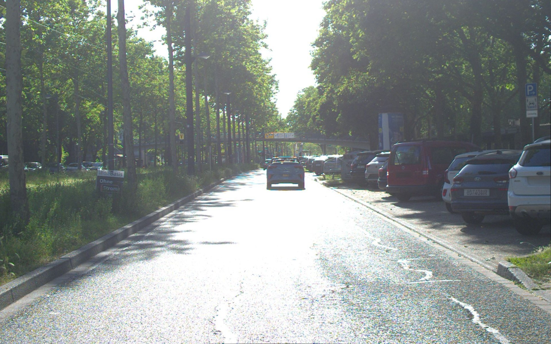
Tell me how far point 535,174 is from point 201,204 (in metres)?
15.5

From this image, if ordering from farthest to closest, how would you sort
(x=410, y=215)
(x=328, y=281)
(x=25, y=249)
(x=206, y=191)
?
(x=206, y=191) → (x=410, y=215) → (x=25, y=249) → (x=328, y=281)

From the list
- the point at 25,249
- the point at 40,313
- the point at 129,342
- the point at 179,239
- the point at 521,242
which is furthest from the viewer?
the point at 179,239

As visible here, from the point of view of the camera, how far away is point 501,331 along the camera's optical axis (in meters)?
8.61

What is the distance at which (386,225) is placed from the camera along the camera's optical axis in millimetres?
21185

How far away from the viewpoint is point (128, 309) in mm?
9728

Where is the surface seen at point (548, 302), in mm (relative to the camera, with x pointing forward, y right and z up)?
(10340, 2892, -1401)

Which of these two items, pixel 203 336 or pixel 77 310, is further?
pixel 77 310

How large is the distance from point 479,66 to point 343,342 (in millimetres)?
67762

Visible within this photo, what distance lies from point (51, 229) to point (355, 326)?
7883 mm

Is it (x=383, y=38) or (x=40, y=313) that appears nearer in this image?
(x=40, y=313)

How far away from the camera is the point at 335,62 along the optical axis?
65.0 metres

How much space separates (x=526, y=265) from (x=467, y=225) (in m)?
7.64

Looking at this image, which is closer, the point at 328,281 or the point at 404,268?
the point at 328,281

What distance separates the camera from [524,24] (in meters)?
43.7

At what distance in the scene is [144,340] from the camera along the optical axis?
8.16 m

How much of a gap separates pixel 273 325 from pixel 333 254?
6.07 metres

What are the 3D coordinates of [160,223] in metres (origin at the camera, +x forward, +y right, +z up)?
(22.13, -2.55, -1.22)

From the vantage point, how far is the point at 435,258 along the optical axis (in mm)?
14577

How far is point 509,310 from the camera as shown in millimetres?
9800

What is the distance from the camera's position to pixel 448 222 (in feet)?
69.7

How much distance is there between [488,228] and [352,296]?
8899mm

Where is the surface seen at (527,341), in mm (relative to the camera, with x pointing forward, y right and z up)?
(8180, 2116, -1428)
